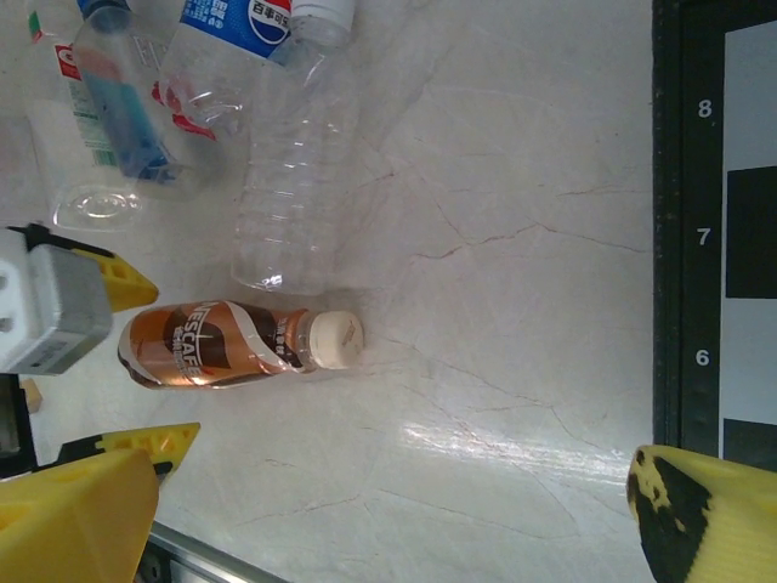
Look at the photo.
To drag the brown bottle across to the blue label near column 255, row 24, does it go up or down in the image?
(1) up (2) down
1
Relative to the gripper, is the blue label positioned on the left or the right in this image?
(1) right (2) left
2
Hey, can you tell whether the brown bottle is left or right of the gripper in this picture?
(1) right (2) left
2
